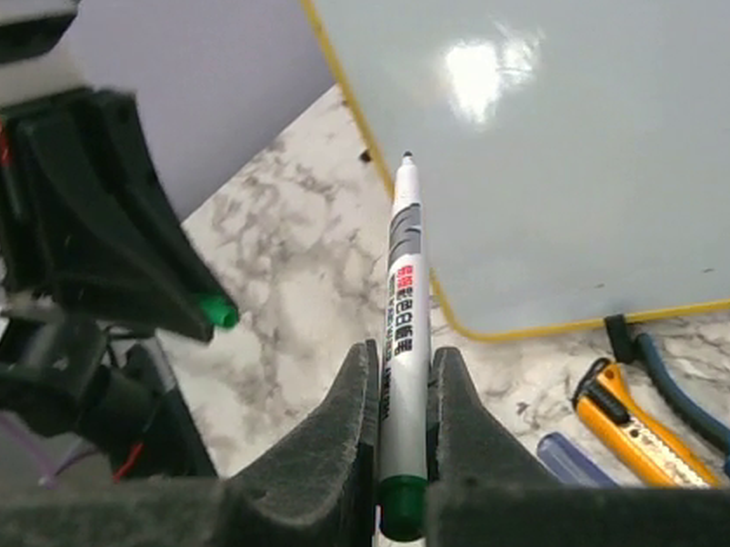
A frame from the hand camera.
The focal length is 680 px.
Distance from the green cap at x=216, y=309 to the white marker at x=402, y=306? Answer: Straight-line distance, the white marker at x=402, y=306 to the green cap at x=216, y=309: 198 mm.
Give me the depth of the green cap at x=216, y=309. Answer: The camera is separated from the green cap at x=216, y=309 by 335 mm.
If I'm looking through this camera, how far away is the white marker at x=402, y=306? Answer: From the viewpoint of this photo, the white marker at x=402, y=306 is 154 mm away.
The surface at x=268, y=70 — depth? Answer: Seen from the camera, the surface at x=268, y=70 lies at a depth of 842 mm.
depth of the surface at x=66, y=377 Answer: The camera sees the surface at x=66, y=377 at a depth of 548 mm.
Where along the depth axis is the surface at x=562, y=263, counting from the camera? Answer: The range from the camera to the surface at x=562, y=263 is 415 mm.
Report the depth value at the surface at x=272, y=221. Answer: The picture puts the surface at x=272, y=221 at a depth of 736 mm.
